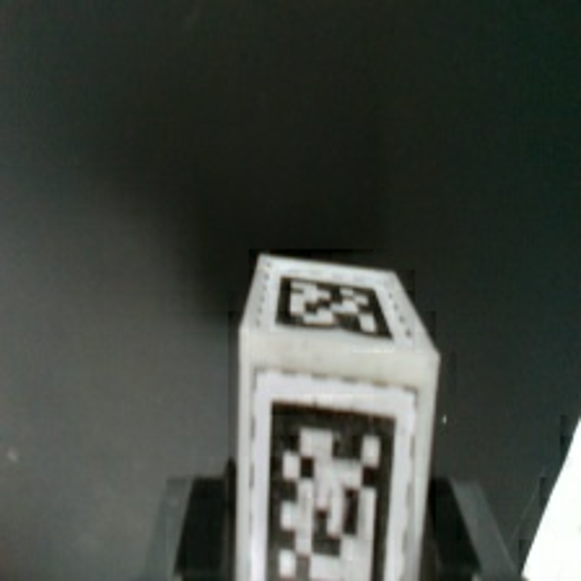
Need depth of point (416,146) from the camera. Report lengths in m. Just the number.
0.111

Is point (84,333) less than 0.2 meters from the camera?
Yes.

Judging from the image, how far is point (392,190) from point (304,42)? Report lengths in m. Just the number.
0.033

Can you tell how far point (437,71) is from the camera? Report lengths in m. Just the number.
0.108

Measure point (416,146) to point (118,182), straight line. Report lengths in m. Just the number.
0.077

